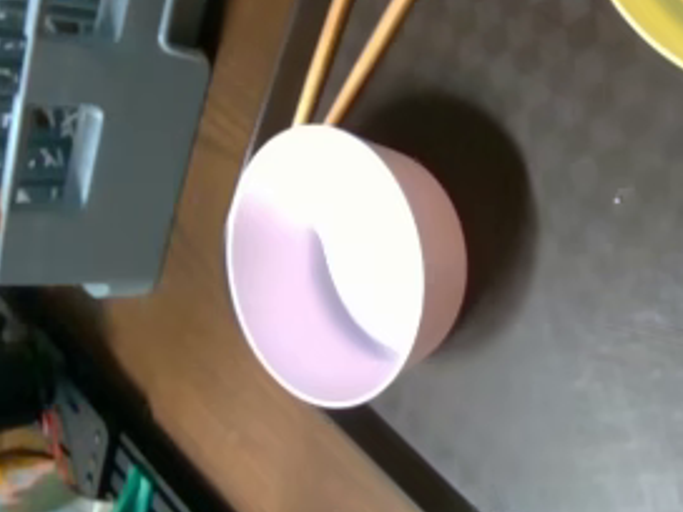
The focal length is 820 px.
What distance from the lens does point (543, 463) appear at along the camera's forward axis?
0.33 meters

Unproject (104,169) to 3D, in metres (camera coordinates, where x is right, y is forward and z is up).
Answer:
(-0.128, 0.458, 0.047)

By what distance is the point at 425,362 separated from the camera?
372mm

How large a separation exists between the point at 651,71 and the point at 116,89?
273 mm

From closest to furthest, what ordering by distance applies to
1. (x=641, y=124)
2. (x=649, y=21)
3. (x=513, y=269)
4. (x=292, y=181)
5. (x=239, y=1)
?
(x=649, y=21) → (x=641, y=124) → (x=513, y=269) → (x=292, y=181) → (x=239, y=1)

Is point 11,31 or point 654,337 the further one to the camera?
point 11,31

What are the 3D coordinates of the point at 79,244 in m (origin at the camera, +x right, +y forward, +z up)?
(-0.148, 0.476, 0.006)

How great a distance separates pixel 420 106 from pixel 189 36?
0.507ft

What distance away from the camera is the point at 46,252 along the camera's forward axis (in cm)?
46.7

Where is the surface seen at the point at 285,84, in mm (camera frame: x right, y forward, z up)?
(-27, 421, 87)

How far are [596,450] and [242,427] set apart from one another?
0.23 meters

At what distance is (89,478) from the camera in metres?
0.56

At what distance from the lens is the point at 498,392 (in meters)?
0.34

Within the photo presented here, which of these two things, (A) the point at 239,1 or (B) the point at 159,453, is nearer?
(A) the point at 239,1

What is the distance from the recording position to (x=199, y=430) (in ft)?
1.69

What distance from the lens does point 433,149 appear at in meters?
0.36

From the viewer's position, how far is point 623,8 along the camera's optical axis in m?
0.27

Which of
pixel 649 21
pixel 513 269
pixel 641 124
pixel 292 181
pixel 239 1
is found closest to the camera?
pixel 649 21

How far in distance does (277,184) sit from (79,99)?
4.86 inches

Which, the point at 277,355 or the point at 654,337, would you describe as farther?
the point at 277,355

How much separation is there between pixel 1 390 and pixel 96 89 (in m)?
0.25

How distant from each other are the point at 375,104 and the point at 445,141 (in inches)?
1.75

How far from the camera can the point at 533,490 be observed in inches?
13.21
